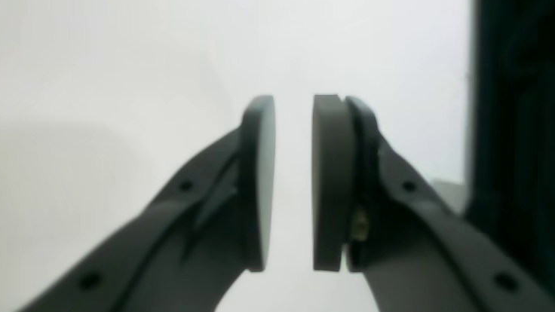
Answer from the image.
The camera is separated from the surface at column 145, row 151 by 16.2 centimeters.
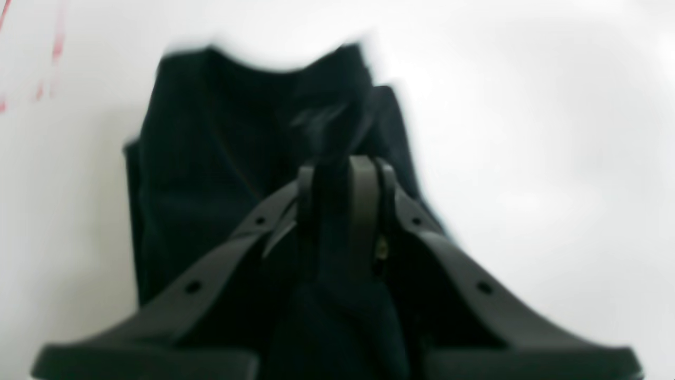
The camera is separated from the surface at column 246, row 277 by 7.1 centimeters.
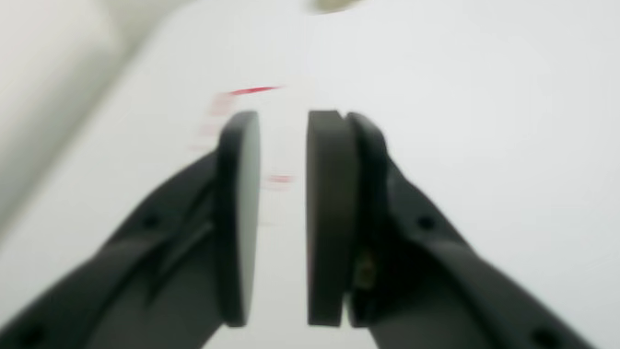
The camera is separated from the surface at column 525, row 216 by 25.1 centimeters.
